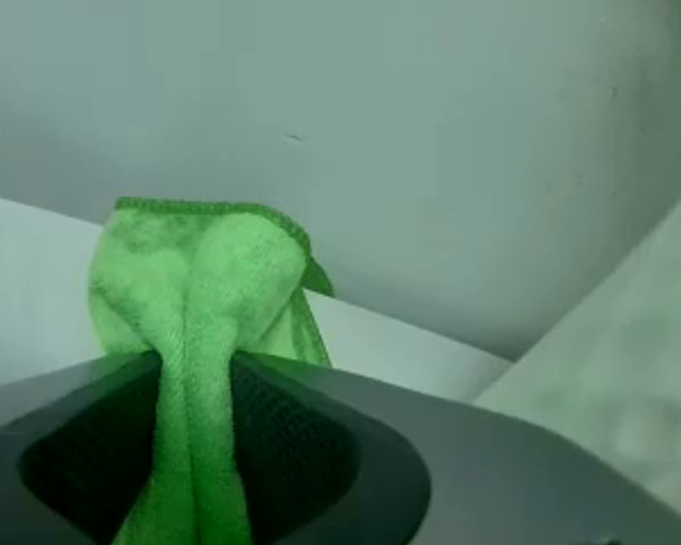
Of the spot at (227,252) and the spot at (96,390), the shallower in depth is the spot at (96,390).
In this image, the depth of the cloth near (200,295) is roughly 10.9 centimeters.
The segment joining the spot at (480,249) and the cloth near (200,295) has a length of 12.0 centimeters.
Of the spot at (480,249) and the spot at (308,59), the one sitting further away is the spot at (480,249).
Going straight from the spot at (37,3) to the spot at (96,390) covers 16.7 centimeters.
